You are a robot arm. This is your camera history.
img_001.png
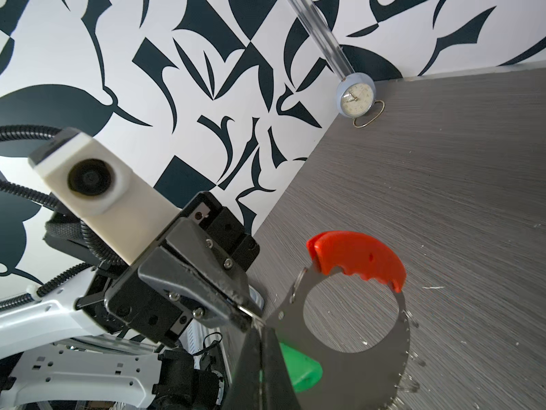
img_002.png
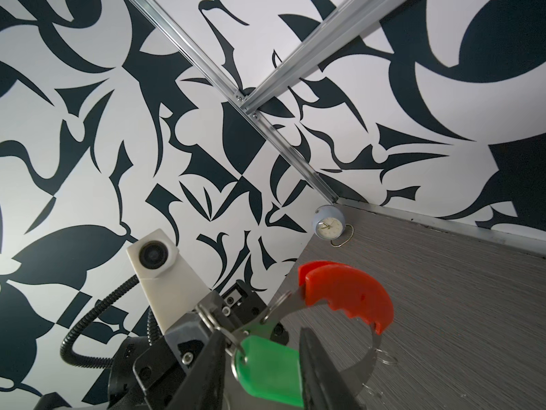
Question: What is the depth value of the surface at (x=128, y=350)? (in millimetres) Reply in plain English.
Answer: 218 millimeters from the camera.

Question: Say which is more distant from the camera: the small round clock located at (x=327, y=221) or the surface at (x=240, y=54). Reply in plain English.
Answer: Farther: the small round clock located at (x=327, y=221)

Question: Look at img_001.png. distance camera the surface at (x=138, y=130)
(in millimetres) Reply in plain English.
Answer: It's about 538 millimeters away.

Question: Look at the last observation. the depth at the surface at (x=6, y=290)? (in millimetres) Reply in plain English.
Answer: The depth is 516 millimeters.

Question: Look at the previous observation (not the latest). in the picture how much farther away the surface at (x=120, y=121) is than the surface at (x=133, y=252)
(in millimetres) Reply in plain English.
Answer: by 368 millimeters

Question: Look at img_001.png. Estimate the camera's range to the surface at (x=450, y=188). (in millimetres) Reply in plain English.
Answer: It's 354 millimeters away.

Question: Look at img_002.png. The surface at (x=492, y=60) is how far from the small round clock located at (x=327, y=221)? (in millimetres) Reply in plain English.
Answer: That's roughly 425 millimeters.

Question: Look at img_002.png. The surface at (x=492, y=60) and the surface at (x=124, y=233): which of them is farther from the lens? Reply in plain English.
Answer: Looks like the surface at (x=124, y=233).

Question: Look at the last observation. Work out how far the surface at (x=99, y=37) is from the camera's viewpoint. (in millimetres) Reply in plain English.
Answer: Looks like 523 millimeters.

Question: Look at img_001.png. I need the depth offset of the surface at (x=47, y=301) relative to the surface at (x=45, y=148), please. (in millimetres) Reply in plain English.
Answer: My estimate is 145 millimeters.

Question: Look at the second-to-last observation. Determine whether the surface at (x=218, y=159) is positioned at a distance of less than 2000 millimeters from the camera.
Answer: Yep.

